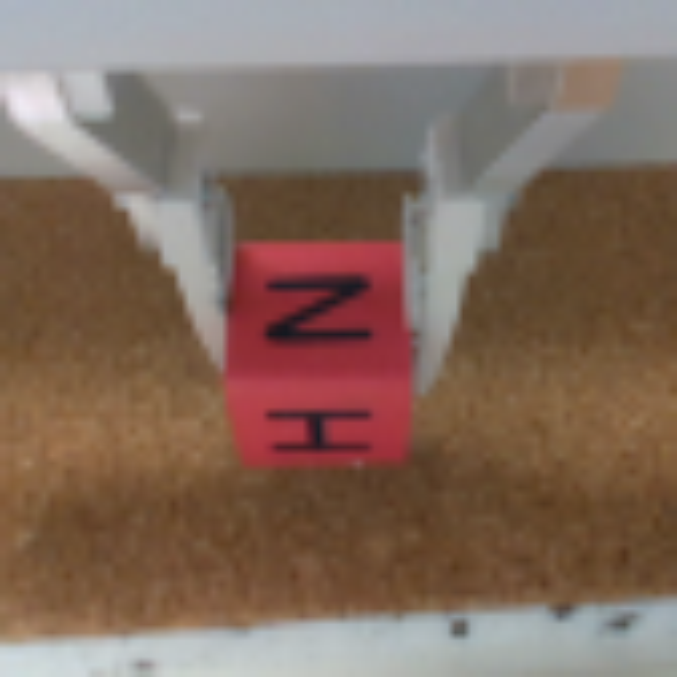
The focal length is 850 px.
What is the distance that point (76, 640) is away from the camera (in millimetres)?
167

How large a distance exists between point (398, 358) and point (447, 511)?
44mm

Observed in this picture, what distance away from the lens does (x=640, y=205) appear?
0.391 m

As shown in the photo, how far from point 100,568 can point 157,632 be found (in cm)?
2.3

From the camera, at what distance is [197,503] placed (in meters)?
0.202

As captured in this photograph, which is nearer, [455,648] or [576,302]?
[455,648]

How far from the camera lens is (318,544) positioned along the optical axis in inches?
7.46

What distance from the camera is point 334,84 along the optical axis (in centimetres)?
43.0

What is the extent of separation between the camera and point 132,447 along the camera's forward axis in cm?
22.2

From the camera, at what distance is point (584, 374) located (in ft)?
0.833

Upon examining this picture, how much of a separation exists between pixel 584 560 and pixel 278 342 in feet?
0.268

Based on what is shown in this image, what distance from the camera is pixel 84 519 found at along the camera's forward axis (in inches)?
7.77

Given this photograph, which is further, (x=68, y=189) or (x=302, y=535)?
(x=68, y=189)

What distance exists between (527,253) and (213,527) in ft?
0.629

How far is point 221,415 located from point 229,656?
0.076 meters

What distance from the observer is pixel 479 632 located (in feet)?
0.584

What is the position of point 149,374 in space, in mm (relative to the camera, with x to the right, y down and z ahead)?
(-60, 11, 256)

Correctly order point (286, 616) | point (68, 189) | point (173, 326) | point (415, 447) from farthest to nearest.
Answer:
point (68, 189) > point (173, 326) > point (415, 447) > point (286, 616)

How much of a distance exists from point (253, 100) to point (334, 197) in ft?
0.215

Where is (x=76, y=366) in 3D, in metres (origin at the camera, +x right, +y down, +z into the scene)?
(-0.083, 0.008, 0.261)

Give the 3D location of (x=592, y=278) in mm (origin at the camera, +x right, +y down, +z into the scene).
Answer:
(91, -23, 317)

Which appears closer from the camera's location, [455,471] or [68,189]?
[455,471]

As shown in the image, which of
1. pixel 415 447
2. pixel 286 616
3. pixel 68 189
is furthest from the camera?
pixel 68 189
